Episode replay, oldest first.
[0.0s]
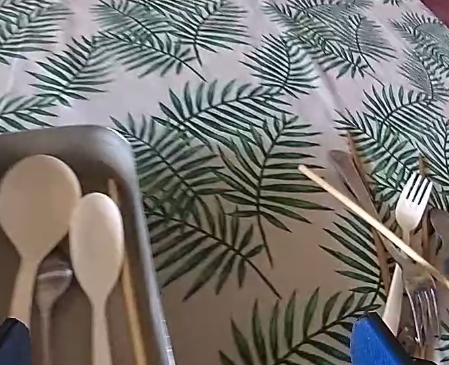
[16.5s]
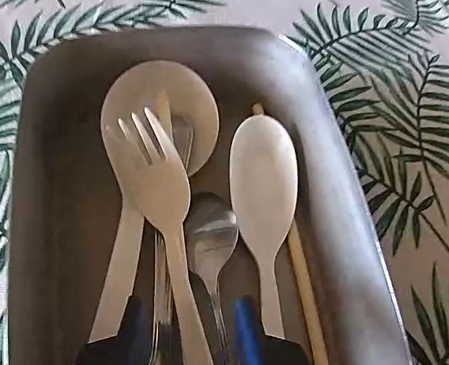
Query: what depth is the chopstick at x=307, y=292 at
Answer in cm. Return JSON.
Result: {"value_cm": 17.0}
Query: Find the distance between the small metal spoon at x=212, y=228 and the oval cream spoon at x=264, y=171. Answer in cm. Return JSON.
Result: {"value_cm": 3.5}
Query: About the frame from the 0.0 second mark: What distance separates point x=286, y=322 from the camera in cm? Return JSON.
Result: {"value_cm": 24.5}
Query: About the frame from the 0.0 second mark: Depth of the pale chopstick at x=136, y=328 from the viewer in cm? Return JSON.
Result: {"value_cm": 22.1}
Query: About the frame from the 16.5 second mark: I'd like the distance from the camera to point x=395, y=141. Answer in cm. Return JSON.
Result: {"value_cm": 23.1}
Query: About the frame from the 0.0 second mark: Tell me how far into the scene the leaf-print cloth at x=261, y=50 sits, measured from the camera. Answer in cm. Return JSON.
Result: {"value_cm": 42.3}
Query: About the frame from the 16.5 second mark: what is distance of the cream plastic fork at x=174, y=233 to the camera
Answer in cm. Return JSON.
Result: {"value_cm": 16.4}
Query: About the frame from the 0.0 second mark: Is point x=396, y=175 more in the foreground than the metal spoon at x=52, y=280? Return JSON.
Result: {"value": false}
